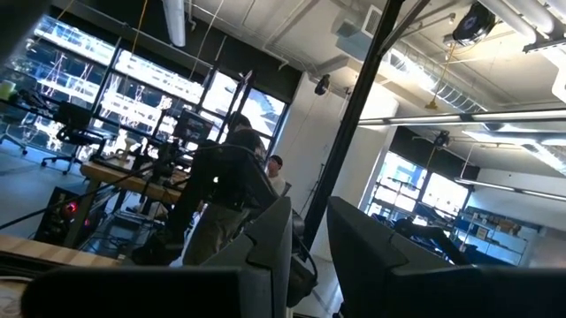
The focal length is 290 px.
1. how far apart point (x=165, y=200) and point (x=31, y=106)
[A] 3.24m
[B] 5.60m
[A] 3.24m
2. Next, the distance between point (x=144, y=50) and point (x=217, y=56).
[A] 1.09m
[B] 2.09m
[A] 1.09m
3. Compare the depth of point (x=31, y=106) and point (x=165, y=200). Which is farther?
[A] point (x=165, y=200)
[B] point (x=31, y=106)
[B] point (x=31, y=106)
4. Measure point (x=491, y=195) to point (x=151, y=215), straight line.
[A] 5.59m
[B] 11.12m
[A] 5.59m
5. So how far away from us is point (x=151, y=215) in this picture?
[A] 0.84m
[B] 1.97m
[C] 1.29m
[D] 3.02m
[D] 3.02m
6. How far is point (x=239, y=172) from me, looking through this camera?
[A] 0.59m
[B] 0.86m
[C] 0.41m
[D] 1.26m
[A] 0.59m
